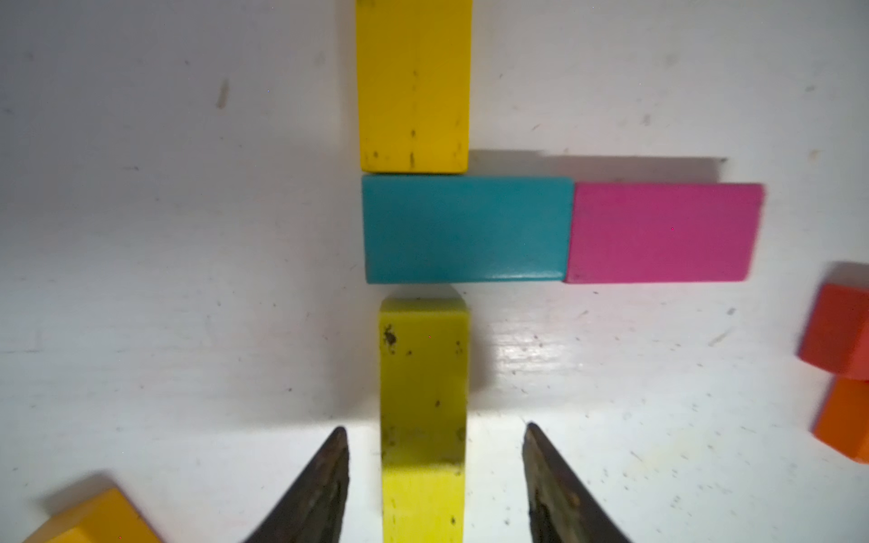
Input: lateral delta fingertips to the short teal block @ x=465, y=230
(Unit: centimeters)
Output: The lateral shift required before the jaws line up with the short teal block @ x=465, y=230 is 0.9 centimeters right.
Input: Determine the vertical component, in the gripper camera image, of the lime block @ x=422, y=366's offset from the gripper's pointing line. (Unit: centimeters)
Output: On the wrist cam picture, the lime block @ x=422, y=366 is away from where the fingers aim, vertically, by 2.0 centimeters up.
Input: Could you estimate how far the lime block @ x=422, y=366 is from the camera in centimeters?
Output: The range from the camera to the lime block @ x=422, y=366 is 9.4 centimeters.
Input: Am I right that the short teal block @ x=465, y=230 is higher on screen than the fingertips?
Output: Yes.
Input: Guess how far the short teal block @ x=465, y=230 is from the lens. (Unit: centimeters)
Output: The distance between the camera and the short teal block @ x=465, y=230 comes out to 8.6 centimeters.
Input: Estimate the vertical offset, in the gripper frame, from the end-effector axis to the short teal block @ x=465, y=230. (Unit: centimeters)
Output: In the gripper's frame, the short teal block @ x=465, y=230's up/down displacement from the approach line is 5.8 centimeters up.
